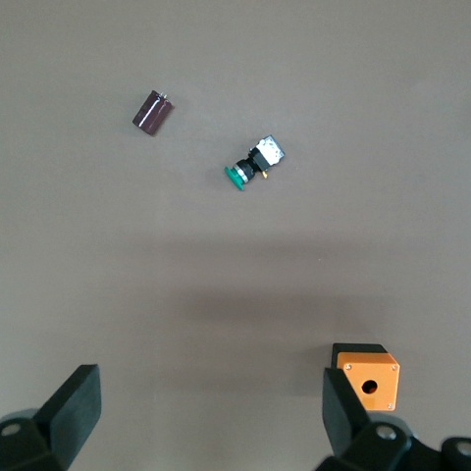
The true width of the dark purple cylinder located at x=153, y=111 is 3.2 cm.
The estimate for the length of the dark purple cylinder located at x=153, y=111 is 5.3 cm.
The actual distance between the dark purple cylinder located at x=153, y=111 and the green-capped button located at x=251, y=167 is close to 14.8 cm.
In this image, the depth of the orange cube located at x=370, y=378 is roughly 52.3 cm.
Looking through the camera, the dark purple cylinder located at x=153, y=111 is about 49.6 cm away.
